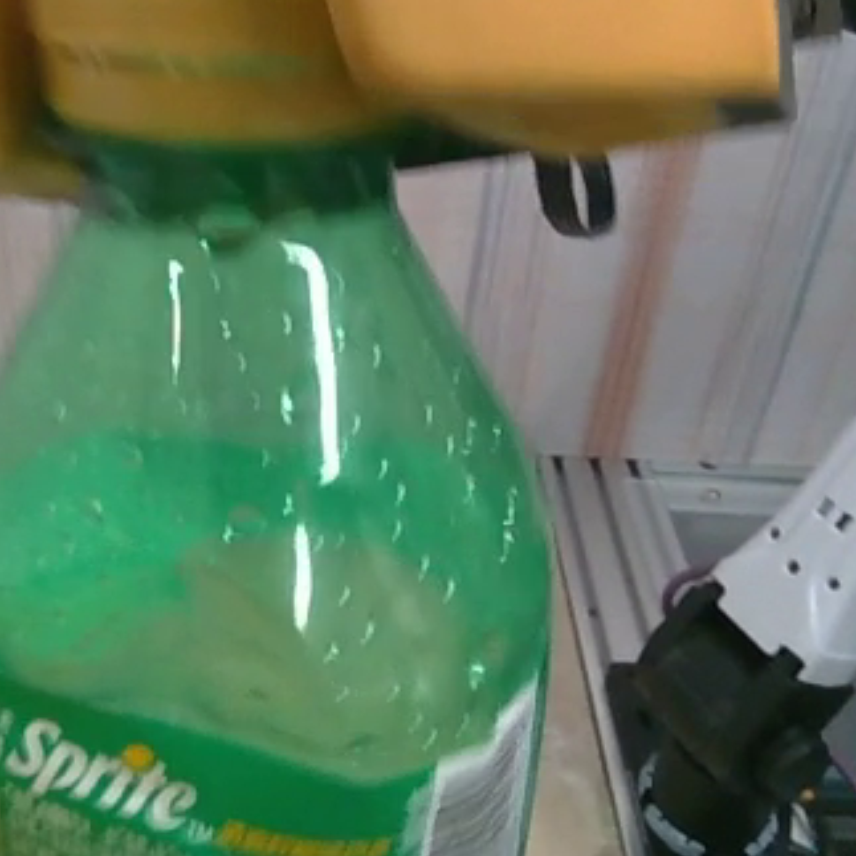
Query: What's the sideways correction so the jaws line up with the green Sprite bottle at (245, 632)?
Result: Best guess: 1.2 cm left.
Query: Estimate how far from the lens the green Sprite bottle at (245, 632) is.
Result: Approximately 7.8 cm.
